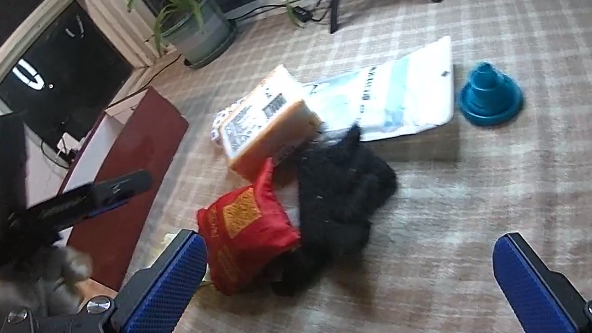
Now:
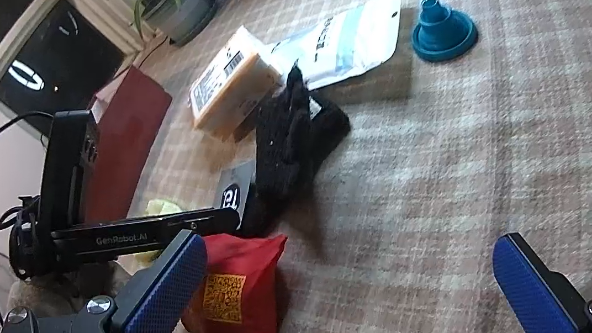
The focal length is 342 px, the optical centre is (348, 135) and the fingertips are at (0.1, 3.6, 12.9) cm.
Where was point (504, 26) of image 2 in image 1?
[548, 95]
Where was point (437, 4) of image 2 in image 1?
[491, 70]
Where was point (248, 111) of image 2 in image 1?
[284, 156]
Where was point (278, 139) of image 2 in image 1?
[328, 196]
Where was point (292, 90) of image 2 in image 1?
[356, 152]
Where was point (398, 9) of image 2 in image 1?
[448, 69]
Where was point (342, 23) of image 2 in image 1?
[389, 75]
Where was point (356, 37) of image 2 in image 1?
[406, 93]
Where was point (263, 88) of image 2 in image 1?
[303, 134]
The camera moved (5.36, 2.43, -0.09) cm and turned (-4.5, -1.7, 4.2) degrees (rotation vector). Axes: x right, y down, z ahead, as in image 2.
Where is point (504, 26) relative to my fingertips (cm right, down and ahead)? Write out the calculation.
Same point in image 1: (548, 95)
Lens distortion: too large to triangulate
Depth ≈ 27.6 cm
Right of the camera ≈ 14.2 cm
Down from the camera ≈ -9.9 cm
From the fingertips = (right, down, depth) - fingertips = (14.2, -9.9, 27.6) - (0.1, 3.6, 12.9) = (14.1, -13.5, 14.7) cm
Would the fingertips close on that exact spot? no
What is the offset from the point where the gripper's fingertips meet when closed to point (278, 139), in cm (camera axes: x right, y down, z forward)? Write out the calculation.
Same point in image 1: (328, 196)
Lens distortion: small
Without the rotation = (328, 196) rotated by (4.5, 1.7, -4.2) degrees = (342, 169)
Shift in x = 342 - 278 = 64 px
Pixels from centre = 342 - 348 = -6 px
Depth = (focal length × move right - pixels from centre × move ahead) / shift = (342 × 5.36 - (-6) × (-0.09)) / 64 = (1833.12 - 0.54) / 64 = 1832.58 / 64 = 28.6 cm
Right of the camera = (x - centre x) × depth / focal length = (278 - 348) × 28.6 / 342 = -5.9 cm
Down from the camera = (y - centre y) × depth / focal length = (139 - 135) × 28.6 / 342 = 0.3 cm
From the fingertips = (right, down, depth) - fingertips = (-5.9, 0.3, 28.6) - (0.1, 3.6, 12.9) = (-6.0, -3.3, 15.7) cm
Would the fingertips close on that exact spot? no
